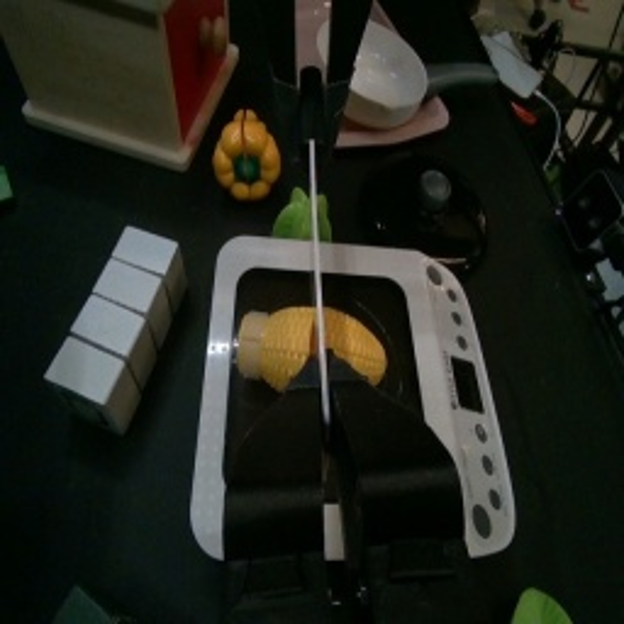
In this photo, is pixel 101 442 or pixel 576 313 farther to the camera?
pixel 576 313

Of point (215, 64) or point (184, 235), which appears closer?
point (184, 235)

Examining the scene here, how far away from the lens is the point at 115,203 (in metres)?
0.33

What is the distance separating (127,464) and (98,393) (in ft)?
0.13

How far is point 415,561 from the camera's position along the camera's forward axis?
7.2 cm

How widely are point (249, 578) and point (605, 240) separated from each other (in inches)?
15.19

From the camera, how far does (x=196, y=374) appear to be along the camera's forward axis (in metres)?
0.26

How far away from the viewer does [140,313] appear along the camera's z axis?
236mm

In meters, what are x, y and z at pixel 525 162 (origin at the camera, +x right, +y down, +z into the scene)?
(0.234, -0.125, 0.417)

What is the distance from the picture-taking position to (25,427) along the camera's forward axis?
0.23 metres

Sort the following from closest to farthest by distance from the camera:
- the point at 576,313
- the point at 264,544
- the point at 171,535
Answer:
the point at 264,544
the point at 171,535
the point at 576,313

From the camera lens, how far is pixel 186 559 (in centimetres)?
21.3

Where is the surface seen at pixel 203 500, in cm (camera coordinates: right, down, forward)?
(-5.7, 7.4, 20.0)

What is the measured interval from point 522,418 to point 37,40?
0.43 metres

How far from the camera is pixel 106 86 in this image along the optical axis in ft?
1.05

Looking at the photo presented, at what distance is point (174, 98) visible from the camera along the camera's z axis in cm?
31.8

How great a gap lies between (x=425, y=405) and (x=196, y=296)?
0.18m

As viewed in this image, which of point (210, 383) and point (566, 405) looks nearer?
point (210, 383)

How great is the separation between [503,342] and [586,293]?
10.1 cm

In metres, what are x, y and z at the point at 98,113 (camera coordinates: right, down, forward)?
(-0.194, -0.136, 0.343)

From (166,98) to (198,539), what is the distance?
10.24 inches

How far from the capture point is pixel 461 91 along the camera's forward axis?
46.8cm

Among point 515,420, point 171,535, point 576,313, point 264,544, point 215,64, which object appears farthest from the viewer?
point 215,64
